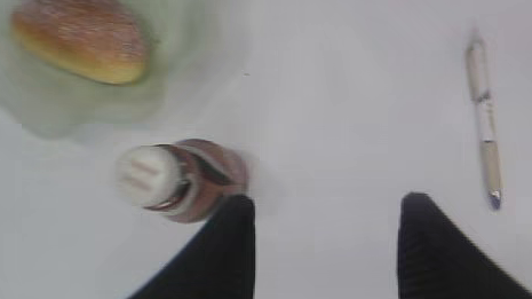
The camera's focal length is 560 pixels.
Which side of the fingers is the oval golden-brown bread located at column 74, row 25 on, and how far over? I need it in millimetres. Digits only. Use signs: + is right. -186
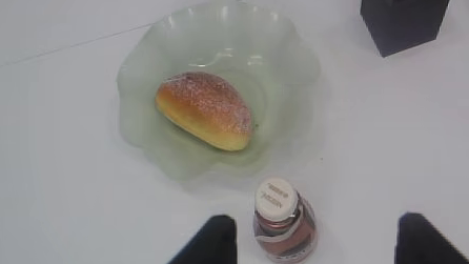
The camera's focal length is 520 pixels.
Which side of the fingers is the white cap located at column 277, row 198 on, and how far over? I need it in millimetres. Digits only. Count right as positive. -26
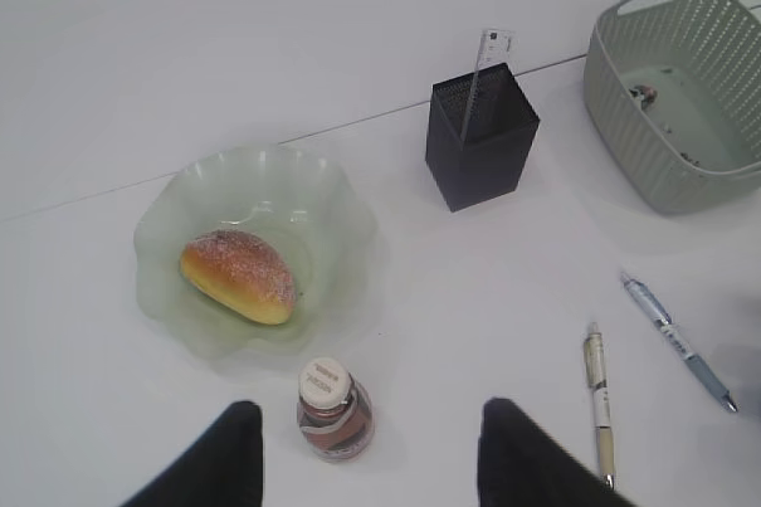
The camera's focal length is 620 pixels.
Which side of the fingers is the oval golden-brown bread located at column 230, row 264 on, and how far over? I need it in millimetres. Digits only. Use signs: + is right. -116
